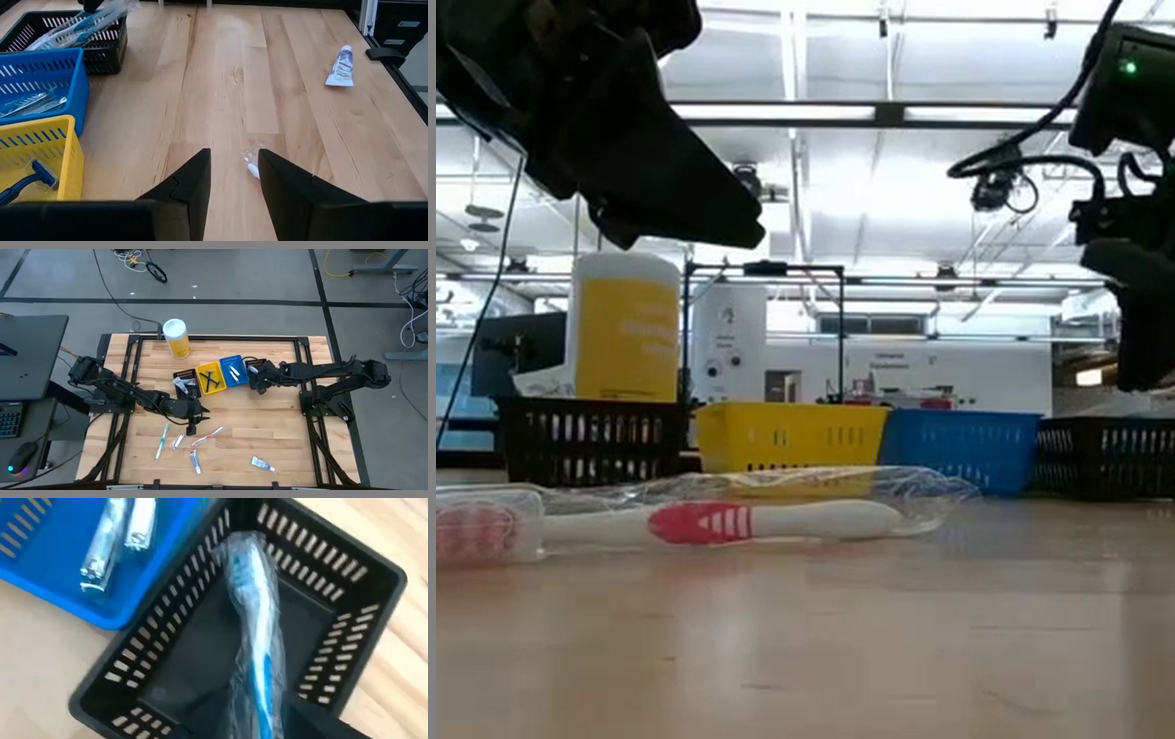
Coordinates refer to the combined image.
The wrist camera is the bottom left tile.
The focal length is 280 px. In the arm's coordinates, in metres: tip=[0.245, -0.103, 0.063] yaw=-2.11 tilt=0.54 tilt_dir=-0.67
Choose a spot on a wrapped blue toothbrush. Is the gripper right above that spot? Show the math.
Wrapped blue toothbrush: pixel (254, 660)
Spot straight below the gripper: (254, 701)
Offset right in the image ≈ 0.001 m
Offset up in the image ≈ 0.020 m
Image right, in the arm's axes = (cos(yaw), sin(yaw)) = (cos(-2.11), sin(-2.11)) = (-0.513, -0.858)
Image up, in the arm's axes = (-sin(yaw), cos(yaw)) = (0.858, -0.513)
Move = offset right × image right + offset up × image up = 0.001 × (-0.513, -0.858) + 0.020 × (0.858, -0.513) = (0.017, -0.011) m
New position = tip + move = (0.245, -0.103) + (0.017, -0.011) = (0.262, -0.114) m
Distance to move = √(0.017² + (-0.011)²) = 0.02025 m
Lined up (within 0.02 m)? 0.02025 ≥ 0.02, so no
